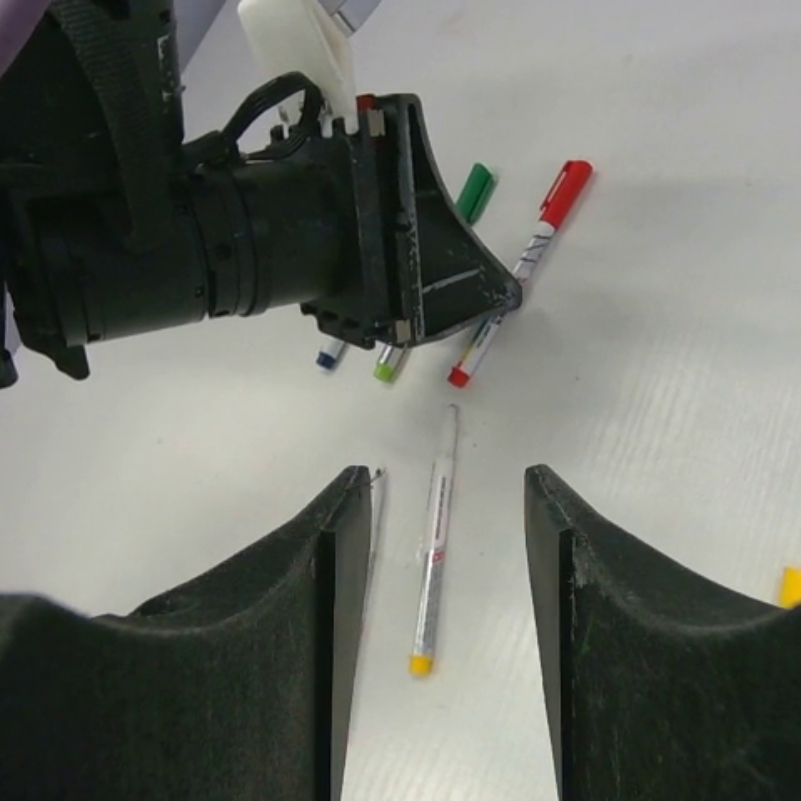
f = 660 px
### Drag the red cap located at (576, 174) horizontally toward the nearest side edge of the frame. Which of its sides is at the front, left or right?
right

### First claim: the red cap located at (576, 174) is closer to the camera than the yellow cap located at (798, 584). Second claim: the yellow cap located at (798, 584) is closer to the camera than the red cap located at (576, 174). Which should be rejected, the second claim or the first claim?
the first claim

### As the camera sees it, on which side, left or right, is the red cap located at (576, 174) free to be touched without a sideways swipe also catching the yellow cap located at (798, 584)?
left

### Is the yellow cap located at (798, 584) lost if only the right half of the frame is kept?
no

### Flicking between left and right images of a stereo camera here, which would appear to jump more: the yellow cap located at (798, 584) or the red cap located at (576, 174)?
the yellow cap

